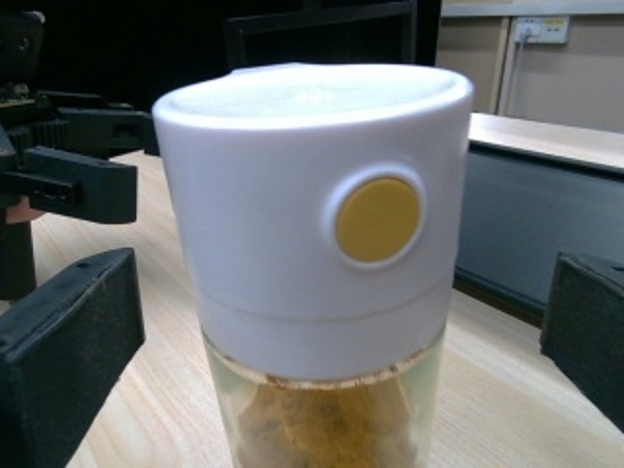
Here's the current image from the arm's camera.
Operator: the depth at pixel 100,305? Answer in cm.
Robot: 7.6
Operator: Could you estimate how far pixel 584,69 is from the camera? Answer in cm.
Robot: 128.3
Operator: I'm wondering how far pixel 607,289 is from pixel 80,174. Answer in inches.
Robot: 8.1
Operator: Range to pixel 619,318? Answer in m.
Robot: 0.072
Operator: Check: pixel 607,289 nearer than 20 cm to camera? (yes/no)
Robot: yes
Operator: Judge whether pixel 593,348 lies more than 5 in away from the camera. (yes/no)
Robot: no
